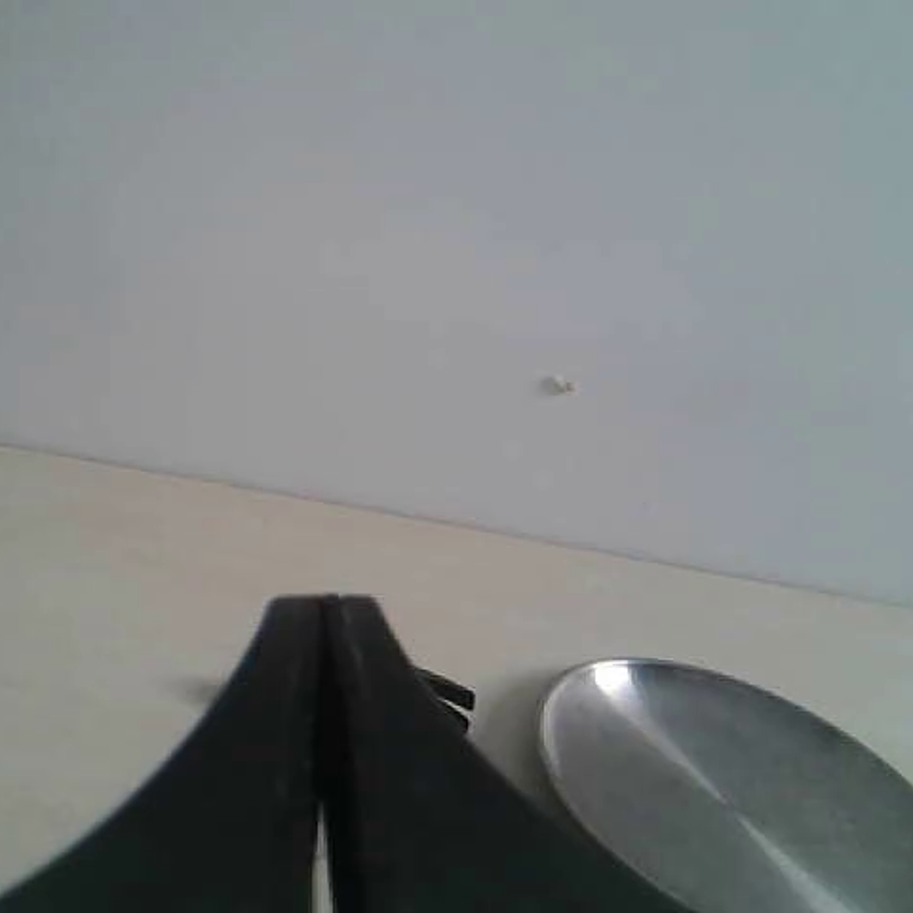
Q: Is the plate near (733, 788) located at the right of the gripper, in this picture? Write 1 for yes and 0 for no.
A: 1
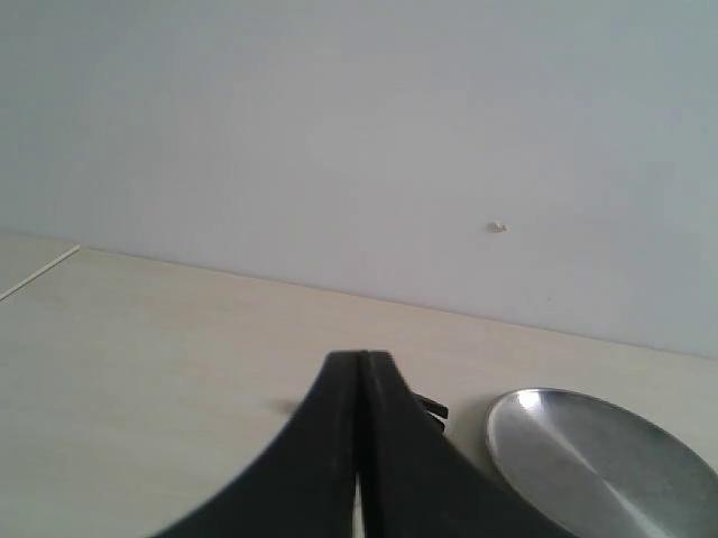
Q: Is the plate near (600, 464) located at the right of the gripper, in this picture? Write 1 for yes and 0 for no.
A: 1
